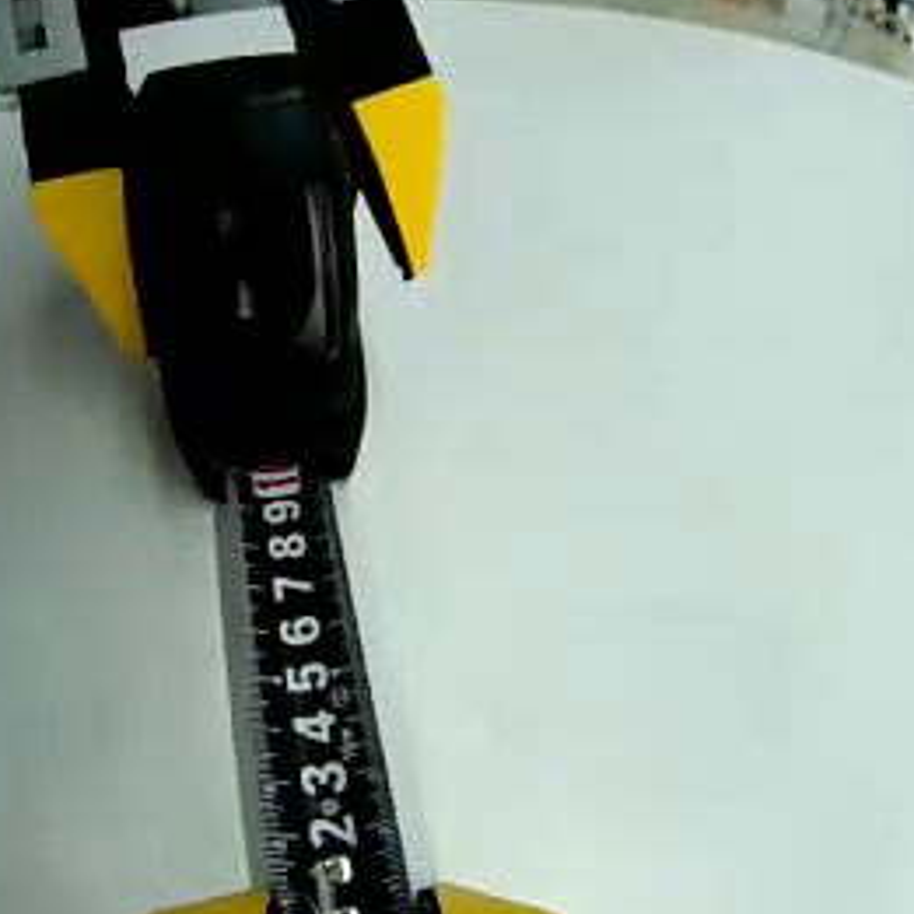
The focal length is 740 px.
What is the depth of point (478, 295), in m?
0.218
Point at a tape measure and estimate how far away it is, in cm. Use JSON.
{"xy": [337, 877], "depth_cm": 11.8}
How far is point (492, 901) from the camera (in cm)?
9.7
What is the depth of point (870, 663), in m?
0.151
